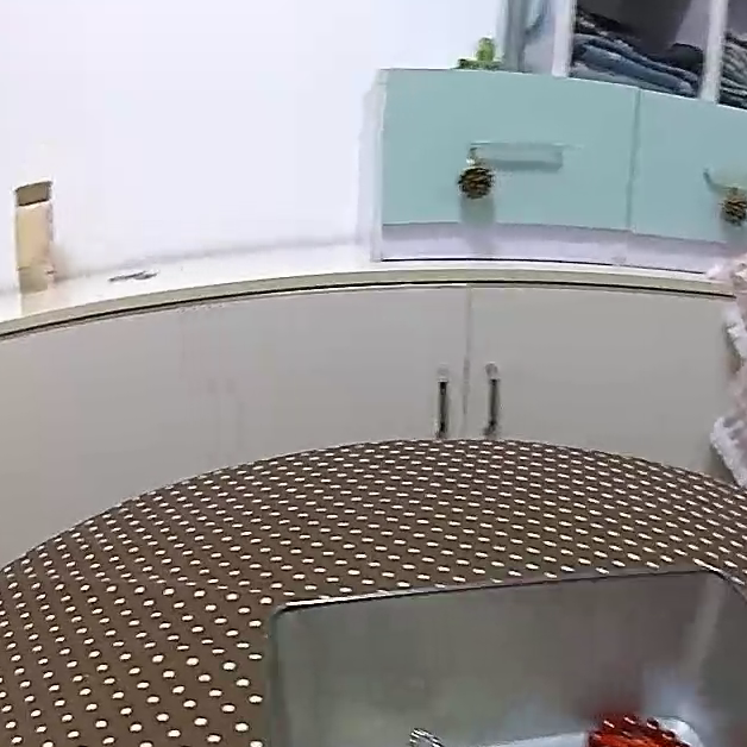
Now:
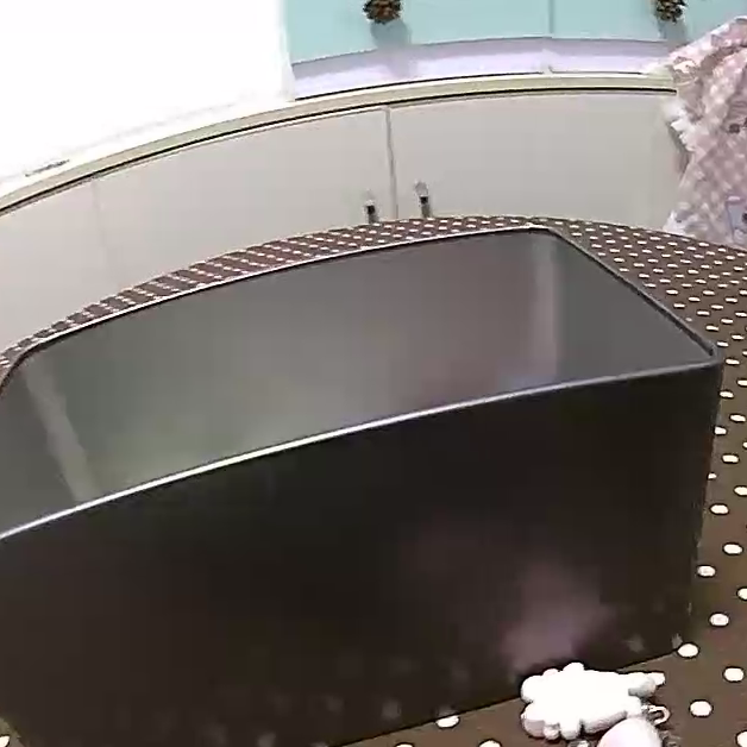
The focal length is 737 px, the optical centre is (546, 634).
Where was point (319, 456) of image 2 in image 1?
out of view
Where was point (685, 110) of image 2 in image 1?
[742, 317]
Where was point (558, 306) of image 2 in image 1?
[715, 634]
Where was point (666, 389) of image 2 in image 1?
out of view
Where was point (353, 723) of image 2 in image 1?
out of view
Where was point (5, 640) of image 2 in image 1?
out of view
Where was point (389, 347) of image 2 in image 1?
[579, 652]
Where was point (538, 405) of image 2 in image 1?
out of view
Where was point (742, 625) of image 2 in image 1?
out of view
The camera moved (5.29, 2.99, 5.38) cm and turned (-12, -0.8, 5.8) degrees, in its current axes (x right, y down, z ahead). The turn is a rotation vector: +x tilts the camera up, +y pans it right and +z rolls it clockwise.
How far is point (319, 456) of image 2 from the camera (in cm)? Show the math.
Match in image 1: out of view, so can't triangulate
Estimated depth ≈ 9.7 cm
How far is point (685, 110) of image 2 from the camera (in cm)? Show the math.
Match in image 1: (742, 317)
Lens distortion: too large to triangulate
Estimated depth ≈ 81.4 cm
